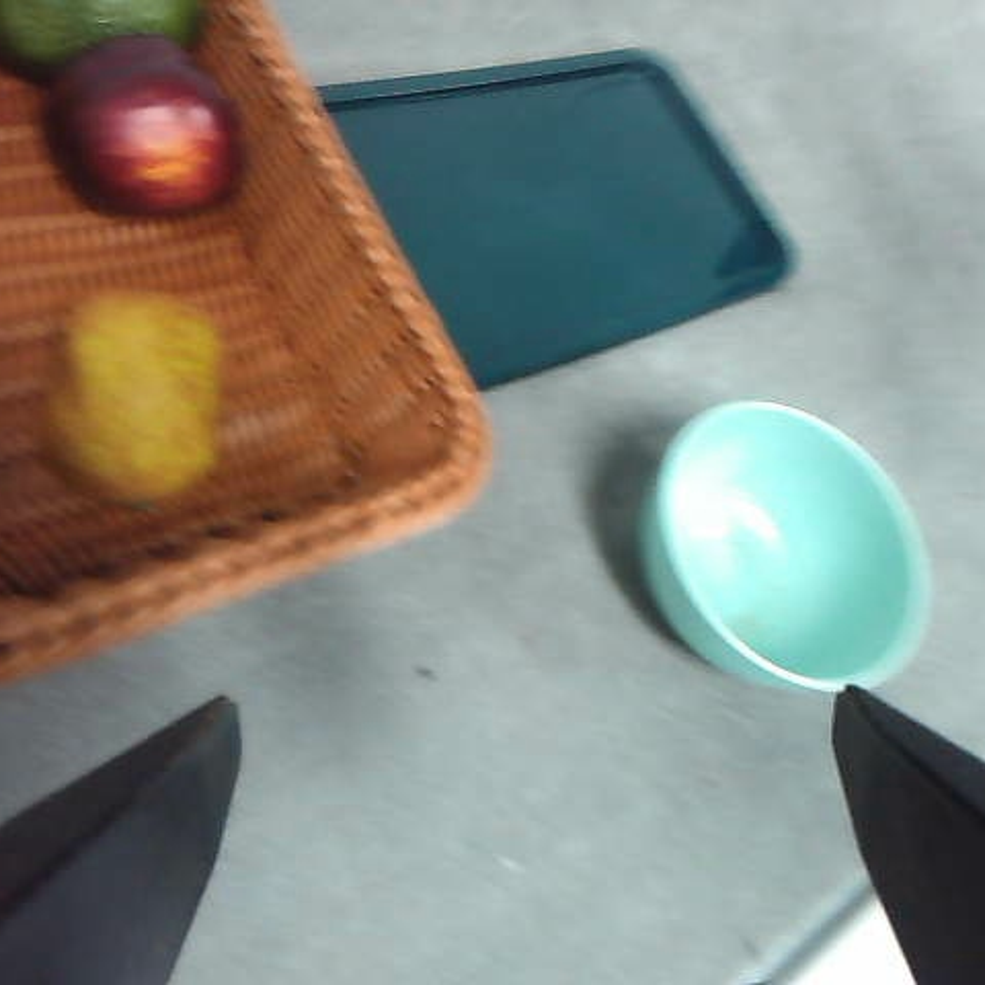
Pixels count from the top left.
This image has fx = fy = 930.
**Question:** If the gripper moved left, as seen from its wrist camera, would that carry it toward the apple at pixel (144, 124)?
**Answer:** yes

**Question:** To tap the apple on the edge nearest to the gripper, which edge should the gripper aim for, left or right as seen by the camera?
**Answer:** right

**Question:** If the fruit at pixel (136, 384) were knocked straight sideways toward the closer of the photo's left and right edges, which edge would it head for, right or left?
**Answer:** left

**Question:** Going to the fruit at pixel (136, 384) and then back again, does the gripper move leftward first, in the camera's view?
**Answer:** yes

